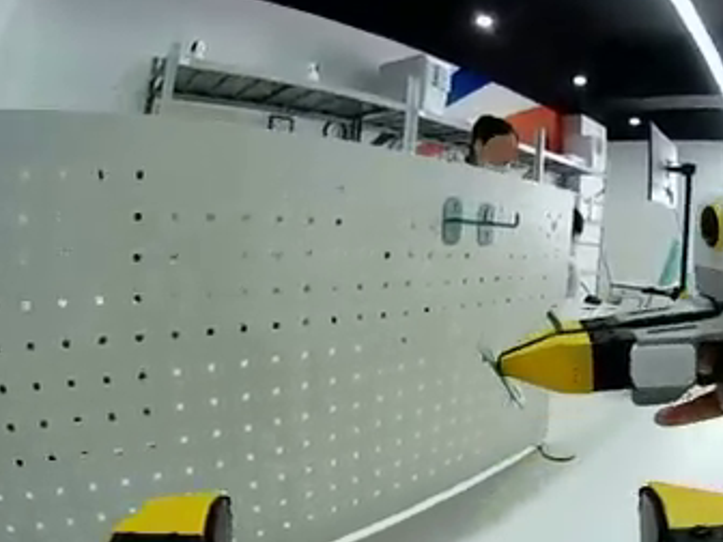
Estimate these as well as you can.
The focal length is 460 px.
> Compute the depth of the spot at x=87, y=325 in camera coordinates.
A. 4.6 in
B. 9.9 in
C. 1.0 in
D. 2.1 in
B
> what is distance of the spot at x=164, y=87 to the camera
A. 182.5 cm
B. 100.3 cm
A
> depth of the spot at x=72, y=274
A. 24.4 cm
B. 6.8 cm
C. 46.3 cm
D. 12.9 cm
A
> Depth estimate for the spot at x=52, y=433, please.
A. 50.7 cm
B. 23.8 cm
B
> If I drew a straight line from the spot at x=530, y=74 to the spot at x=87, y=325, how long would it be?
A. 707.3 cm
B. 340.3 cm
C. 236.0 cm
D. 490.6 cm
D
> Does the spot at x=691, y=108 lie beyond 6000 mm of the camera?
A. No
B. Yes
A
